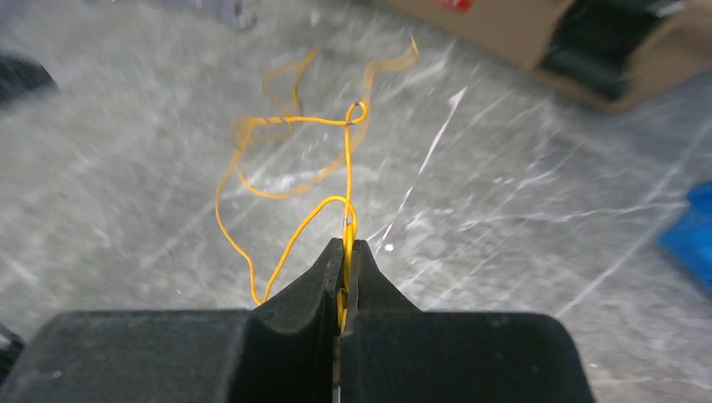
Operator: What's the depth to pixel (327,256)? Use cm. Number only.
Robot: 11.7
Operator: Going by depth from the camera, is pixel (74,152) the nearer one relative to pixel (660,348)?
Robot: No.
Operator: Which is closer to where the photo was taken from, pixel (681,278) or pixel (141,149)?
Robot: pixel (681,278)
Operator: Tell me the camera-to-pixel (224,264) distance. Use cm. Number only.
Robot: 35.4
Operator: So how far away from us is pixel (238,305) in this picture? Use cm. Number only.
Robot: 34.6
